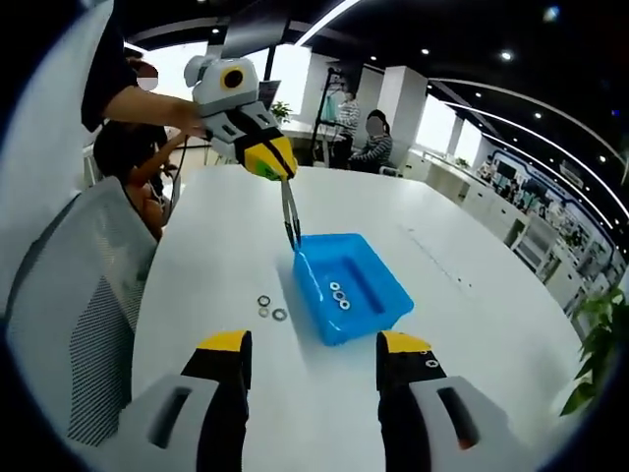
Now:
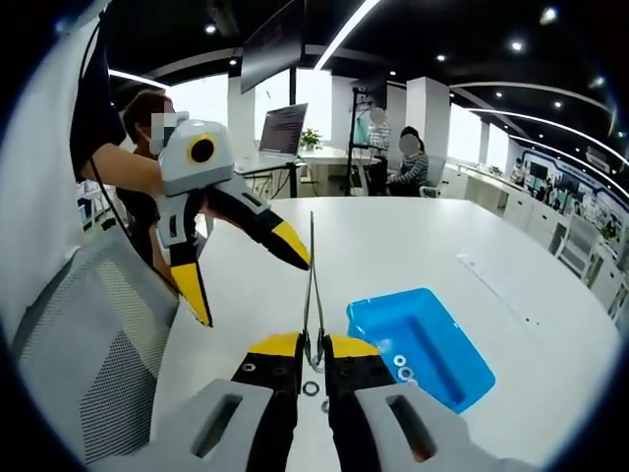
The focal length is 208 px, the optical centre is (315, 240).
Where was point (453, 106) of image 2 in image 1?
[429, 97]
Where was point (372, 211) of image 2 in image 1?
[329, 181]
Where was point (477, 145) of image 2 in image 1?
[447, 136]
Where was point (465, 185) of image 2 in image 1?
[427, 171]
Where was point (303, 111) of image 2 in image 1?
[275, 87]
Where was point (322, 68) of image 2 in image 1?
[303, 44]
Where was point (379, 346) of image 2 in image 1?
[319, 275]
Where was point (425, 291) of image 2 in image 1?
[357, 236]
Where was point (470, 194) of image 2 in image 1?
[431, 180]
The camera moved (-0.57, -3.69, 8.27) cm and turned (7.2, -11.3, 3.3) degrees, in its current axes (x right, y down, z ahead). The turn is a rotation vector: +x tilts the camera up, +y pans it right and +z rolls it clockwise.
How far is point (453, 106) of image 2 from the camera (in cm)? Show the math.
In image 1: (429, 97)
Lens distortion: too large to triangulate
Estimated depth ~ 330.0 cm
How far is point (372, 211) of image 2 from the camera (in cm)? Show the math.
In image 1: (329, 181)
Lens distortion: small
With the camera's turn undone = (329, 181) rotated by (-7.2, 11.3, -3.3) degrees = (368, 205)
Parallax in y = 205 - 211 = -6 px, too small to triangulate
Estimated depth ~ 63.6 cm
